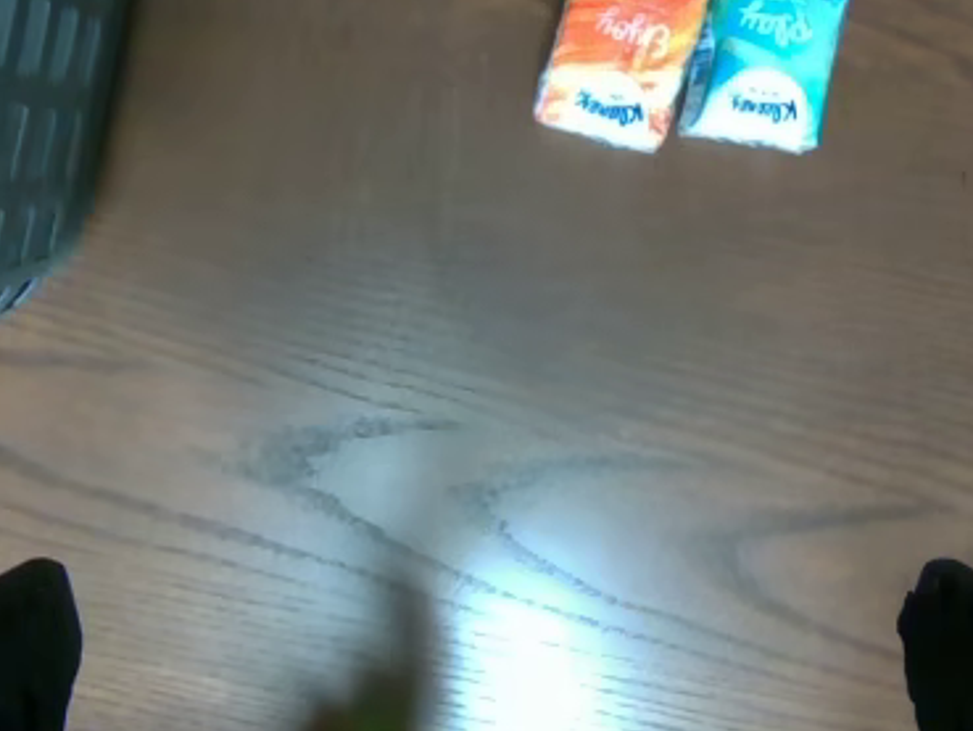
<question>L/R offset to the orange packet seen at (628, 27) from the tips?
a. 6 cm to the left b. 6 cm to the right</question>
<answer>b</answer>
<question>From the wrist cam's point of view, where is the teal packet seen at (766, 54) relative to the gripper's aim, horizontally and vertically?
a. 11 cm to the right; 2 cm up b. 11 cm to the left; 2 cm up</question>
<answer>a</answer>
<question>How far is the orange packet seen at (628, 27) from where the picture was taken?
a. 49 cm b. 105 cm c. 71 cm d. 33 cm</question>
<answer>d</answer>
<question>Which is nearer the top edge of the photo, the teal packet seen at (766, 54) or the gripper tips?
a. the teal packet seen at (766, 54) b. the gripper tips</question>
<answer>a</answer>
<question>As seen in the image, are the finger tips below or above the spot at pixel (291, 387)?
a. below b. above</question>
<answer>a</answer>
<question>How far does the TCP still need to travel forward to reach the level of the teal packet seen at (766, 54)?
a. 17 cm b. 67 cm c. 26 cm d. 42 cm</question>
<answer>c</answer>
